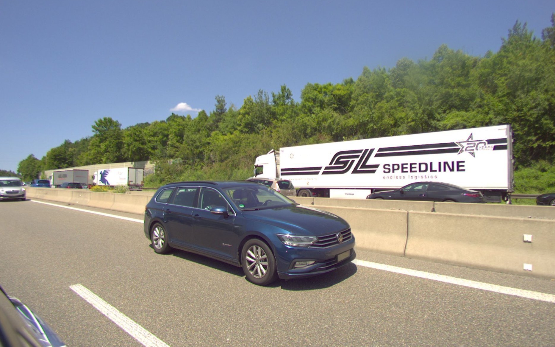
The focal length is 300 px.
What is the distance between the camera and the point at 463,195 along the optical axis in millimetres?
11773

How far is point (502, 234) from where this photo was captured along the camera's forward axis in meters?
4.70

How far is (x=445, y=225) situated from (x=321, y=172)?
48.3 ft

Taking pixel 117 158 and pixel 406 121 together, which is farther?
pixel 117 158

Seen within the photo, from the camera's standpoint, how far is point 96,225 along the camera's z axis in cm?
977

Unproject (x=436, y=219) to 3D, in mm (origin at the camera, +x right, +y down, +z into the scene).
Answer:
(2824, 795, 5349)

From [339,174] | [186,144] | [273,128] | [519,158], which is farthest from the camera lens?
[186,144]

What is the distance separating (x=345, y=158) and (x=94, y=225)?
45.9ft

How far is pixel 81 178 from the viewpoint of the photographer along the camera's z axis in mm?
54444

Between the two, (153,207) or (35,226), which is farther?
(35,226)

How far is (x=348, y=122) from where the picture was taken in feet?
127

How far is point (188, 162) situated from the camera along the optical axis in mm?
62204

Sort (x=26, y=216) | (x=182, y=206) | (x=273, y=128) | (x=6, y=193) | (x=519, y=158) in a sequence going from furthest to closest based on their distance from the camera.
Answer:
(x=273, y=128) → (x=6, y=193) → (x=519, y=158) → (x=26, y=216) → (x=182, y=206)

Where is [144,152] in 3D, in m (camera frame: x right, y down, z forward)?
(-31.80, -4.93, 70.21)

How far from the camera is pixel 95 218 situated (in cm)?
1186

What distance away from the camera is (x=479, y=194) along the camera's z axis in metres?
11.5

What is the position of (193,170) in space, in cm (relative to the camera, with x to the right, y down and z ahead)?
(-1677, -51, 5860)

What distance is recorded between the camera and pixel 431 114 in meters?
31.6

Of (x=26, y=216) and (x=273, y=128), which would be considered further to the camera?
(x=273, y=128)

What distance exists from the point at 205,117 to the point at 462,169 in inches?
2381

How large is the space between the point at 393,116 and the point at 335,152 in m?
22.0

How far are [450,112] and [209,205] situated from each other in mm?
31975

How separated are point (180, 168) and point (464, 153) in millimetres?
57564
